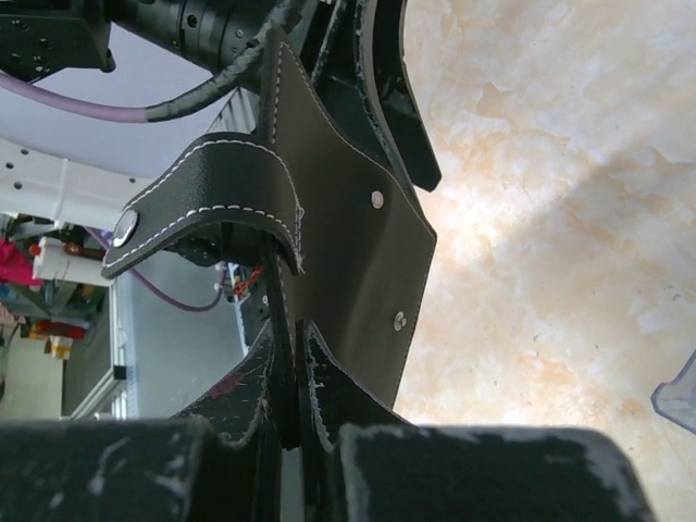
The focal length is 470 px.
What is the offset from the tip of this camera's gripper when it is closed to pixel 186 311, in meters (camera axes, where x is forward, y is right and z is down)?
(0.595, -0.246, 0.060)

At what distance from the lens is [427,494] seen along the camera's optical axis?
0.031 m

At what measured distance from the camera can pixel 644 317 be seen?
1.013ft

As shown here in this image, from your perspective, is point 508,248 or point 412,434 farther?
point 508,248

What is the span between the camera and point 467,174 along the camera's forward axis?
0.423m

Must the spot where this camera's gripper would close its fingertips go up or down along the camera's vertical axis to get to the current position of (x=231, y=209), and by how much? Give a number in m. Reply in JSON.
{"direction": "up", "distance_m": 0.033}

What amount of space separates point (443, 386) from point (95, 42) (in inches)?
13.56

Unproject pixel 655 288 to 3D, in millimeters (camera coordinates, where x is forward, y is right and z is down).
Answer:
(308, 190, 17)

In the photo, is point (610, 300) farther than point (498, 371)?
No

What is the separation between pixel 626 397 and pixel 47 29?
15.29 inches

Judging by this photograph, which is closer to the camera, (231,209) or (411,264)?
(231,209)

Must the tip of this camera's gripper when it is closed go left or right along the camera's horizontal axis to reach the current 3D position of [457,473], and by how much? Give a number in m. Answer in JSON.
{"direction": "right", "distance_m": 0.025}

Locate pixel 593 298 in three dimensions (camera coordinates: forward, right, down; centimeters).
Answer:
(33.2, 16.5, 2.5)

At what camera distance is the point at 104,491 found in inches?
1.14

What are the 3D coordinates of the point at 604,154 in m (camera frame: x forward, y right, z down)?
(0.345, 0.178, -0.074)

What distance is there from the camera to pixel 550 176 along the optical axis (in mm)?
369

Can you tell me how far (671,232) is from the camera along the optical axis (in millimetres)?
308

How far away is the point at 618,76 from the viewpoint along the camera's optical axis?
0.349 meters

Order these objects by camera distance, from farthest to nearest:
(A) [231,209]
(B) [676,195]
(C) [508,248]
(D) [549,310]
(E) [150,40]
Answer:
(C) [508,248] → (D) [549,310] → (B) [676,195] → (E) [150,40] → (A) [231,209]

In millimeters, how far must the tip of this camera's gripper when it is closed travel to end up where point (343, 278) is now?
27

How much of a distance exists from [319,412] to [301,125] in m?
0.095

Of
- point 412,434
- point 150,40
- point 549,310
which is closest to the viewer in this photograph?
point 412,434

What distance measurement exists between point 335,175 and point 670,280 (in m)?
0.250

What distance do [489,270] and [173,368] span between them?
55.3cm

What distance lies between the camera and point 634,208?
0.325m

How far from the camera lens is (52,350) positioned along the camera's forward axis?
3752mm

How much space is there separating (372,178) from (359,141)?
0.161 ft
